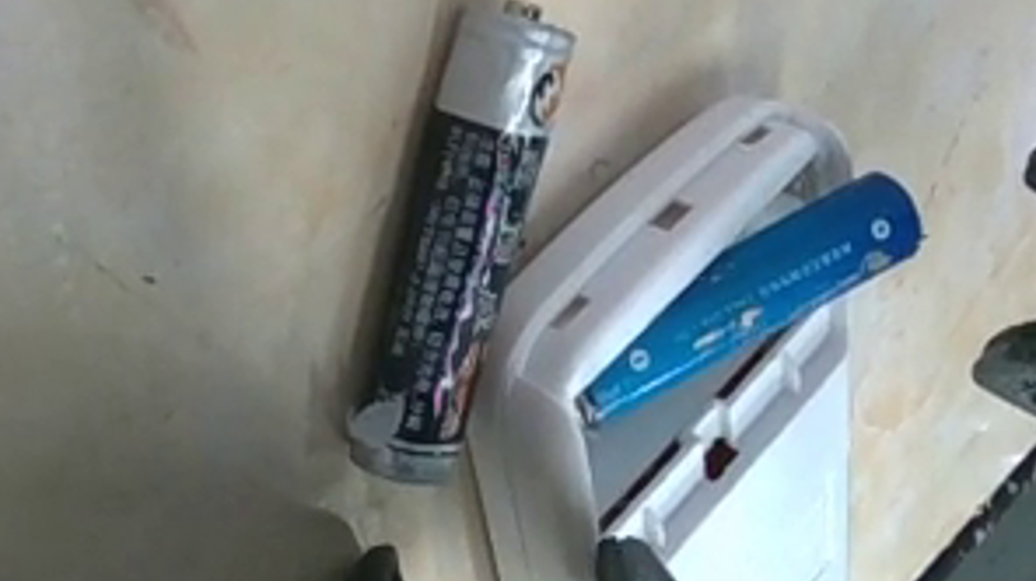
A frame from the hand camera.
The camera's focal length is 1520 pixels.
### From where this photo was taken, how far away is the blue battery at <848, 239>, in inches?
6.2 in.

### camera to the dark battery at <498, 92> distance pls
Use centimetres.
12.7 cm.

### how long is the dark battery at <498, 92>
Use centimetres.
4.3 cm.

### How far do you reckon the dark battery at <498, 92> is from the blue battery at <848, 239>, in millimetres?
48 mm.

